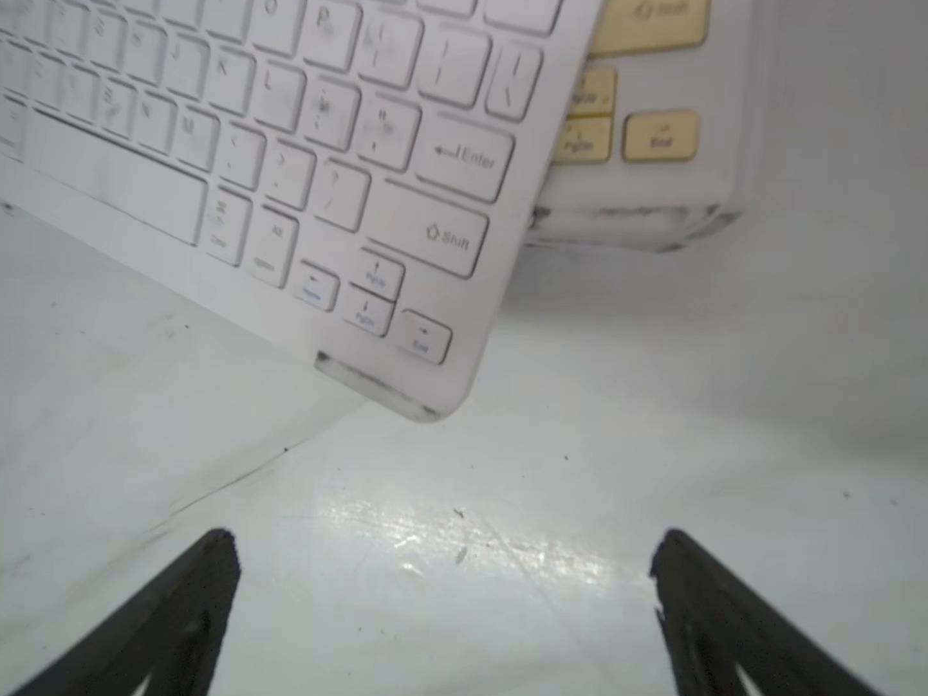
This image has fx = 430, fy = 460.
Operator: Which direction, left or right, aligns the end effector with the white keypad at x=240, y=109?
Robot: For the white keypad at x=240, y=109, it's left.
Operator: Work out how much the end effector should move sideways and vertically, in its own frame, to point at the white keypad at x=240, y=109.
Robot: Shift 58 mm to the left and 82 mm up.
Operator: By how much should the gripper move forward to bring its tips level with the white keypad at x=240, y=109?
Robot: That'd be 69 mm.
